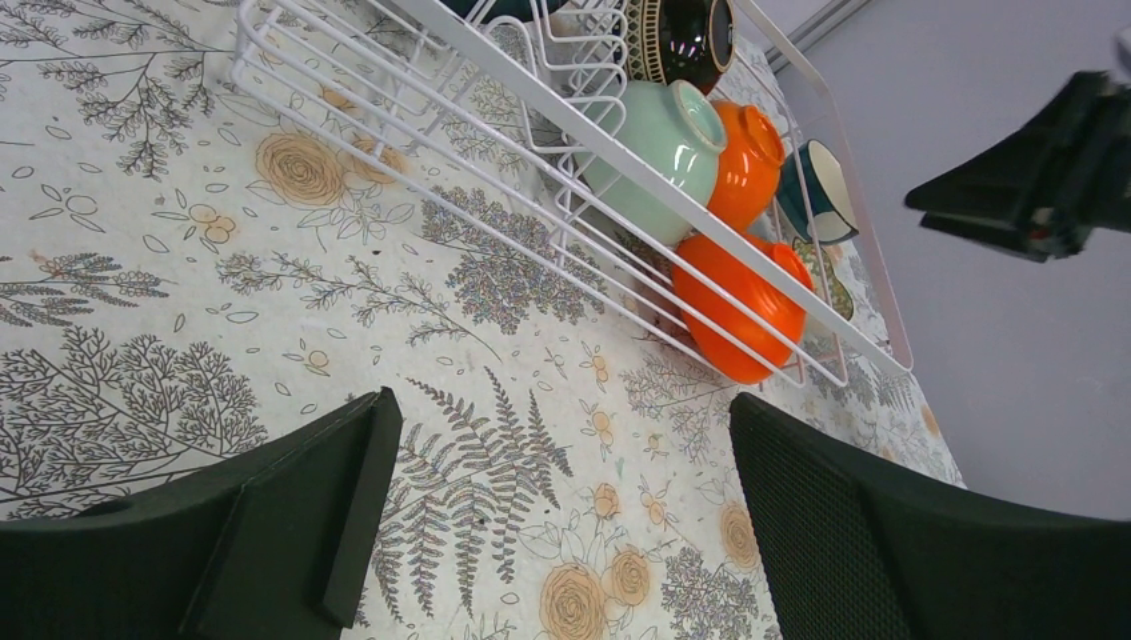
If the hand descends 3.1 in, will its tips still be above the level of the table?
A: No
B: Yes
B
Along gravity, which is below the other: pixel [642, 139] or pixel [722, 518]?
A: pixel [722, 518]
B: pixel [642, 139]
A
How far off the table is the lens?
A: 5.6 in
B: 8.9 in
B
